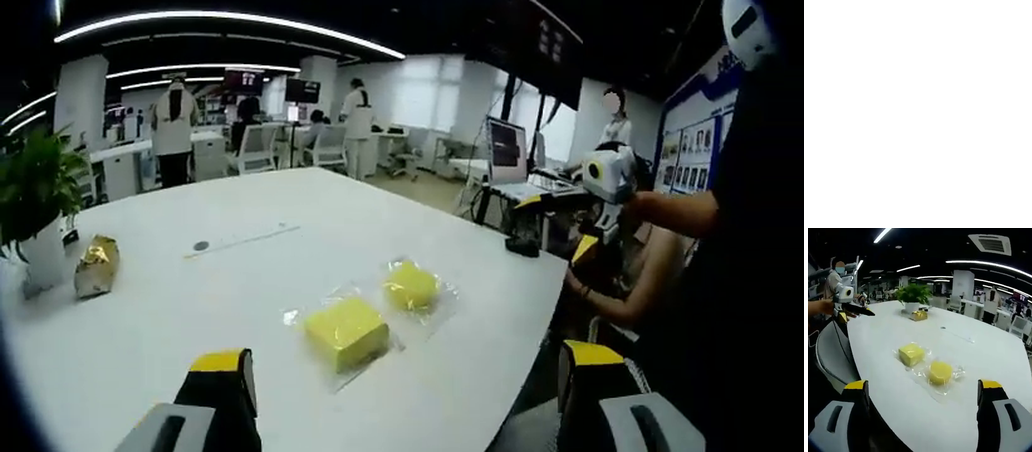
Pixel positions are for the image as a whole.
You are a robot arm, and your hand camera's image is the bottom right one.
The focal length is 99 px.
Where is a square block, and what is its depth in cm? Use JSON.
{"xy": [911, 354], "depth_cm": 36.2}
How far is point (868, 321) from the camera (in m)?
0.782
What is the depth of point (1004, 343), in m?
0.541
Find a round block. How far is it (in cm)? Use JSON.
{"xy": [940, 371], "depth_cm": 29.5}
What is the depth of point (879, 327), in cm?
66.5
